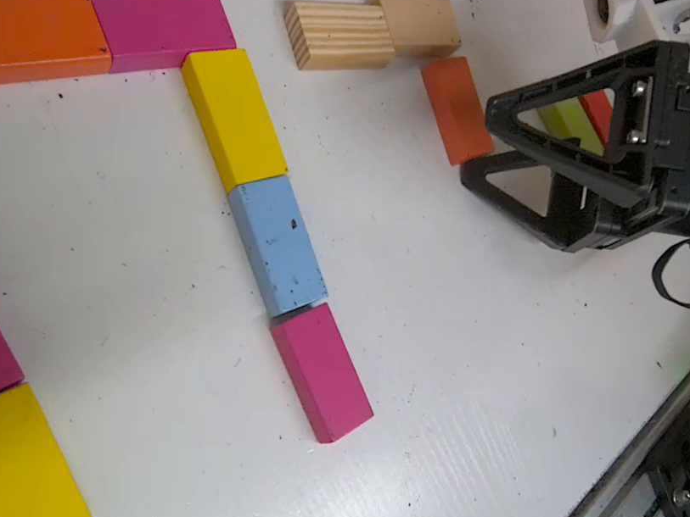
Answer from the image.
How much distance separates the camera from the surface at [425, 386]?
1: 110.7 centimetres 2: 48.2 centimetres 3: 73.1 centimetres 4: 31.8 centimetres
4: 31.8 centimetres

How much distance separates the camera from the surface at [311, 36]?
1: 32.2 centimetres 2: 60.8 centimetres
1: 32.2 centimetres

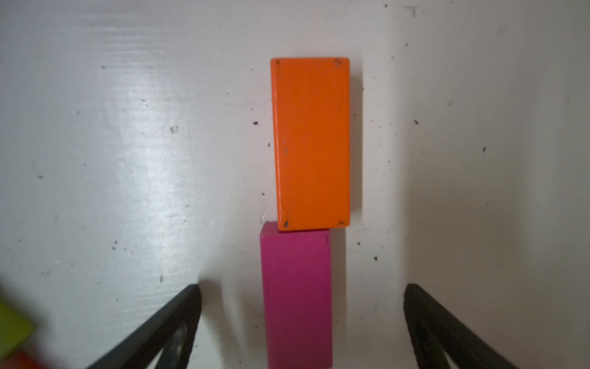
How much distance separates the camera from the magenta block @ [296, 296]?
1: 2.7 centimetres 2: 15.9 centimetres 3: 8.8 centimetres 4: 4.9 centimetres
3: 8.8 centimetres

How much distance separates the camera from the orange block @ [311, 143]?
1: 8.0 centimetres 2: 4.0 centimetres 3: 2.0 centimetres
1: 8.0 centimetres

